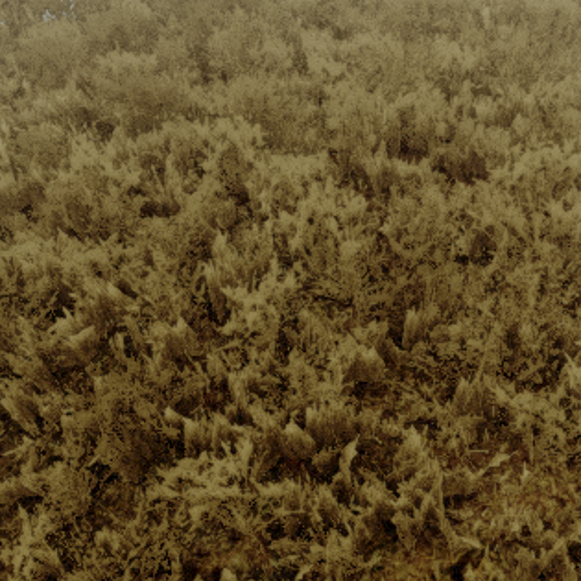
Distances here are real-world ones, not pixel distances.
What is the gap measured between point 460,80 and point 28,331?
4283mm

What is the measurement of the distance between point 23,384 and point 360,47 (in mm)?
4921

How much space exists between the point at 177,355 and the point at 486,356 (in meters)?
1.95

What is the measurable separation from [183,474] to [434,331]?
60.3 inches

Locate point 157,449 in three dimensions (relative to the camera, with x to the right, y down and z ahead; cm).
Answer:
(-70, 85, 323)

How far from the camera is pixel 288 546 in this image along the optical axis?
2679mm

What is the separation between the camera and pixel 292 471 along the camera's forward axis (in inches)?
125

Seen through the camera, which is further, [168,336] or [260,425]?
[168,336]

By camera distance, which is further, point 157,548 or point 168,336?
point 168,336

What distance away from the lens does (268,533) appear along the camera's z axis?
9.43 ft

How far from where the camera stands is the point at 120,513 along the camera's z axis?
3.16m

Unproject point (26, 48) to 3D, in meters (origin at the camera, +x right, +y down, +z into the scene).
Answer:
(-3.03, -2.80, 6.95)

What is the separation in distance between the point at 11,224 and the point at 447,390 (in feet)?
12.3

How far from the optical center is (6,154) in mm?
5360

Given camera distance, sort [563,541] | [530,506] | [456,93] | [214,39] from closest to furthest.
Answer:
1. [563,541]
2. [530,506]
3. [456,93]
4. [214,39]

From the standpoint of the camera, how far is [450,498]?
292cm

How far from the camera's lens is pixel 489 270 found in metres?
3.60

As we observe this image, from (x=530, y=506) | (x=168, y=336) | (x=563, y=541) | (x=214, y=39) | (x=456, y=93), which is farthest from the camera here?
(x=214, y=39)

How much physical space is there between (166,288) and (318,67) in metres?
3.07

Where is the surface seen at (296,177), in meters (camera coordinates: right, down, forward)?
(0.05, -0.82, 4.27)

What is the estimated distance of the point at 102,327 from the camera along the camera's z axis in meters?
4.03

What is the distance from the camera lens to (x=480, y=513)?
288cm

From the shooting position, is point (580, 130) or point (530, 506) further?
point (580, 130)
